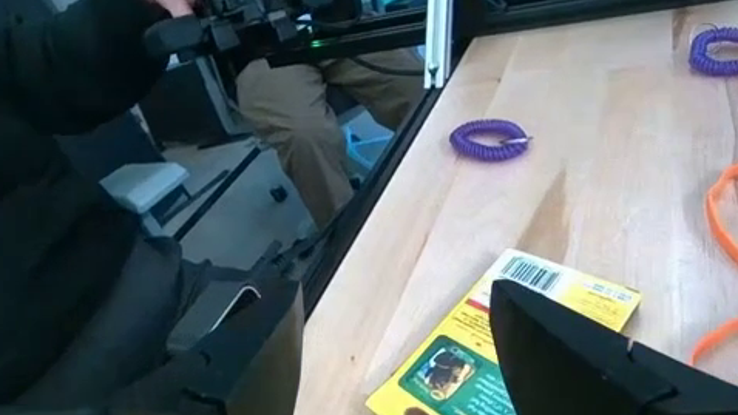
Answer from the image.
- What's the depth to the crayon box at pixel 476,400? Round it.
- Roughly 21 cm from the viewpoint.
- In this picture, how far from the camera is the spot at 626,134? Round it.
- Looks like 33 cm.
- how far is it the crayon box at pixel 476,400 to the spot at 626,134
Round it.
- Close to 22 cm.
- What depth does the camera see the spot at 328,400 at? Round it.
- About 25 cm from the camera.
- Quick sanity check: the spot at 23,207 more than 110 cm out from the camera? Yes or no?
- No
